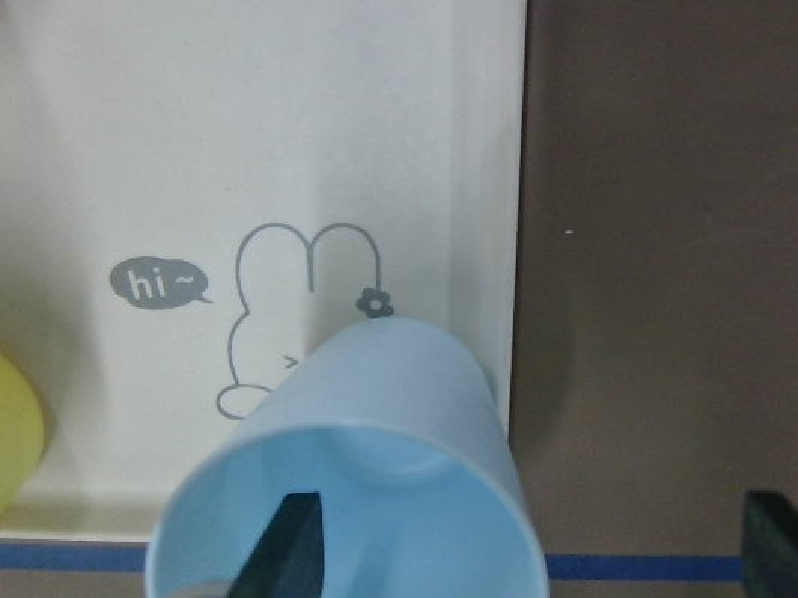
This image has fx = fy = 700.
**Tell me whether the pale blue IKEA cup at 383,425 is left or right of the tray at 262,88 in the image.
(a) right
(b) left**
(a) right

**If the robot picked up the tray at 262,88 and carried it over to the pale blue IKEA cup at 383,425, would it move up or down in the image?
(a) up
(b) down**
(b) down

**Looking at the tray at 262,88, would the pale blue IKEA cup at 383,425 have to come closer to the camera or go farther from it to end up there?
(a) farther
(b) closer**
(a) farther

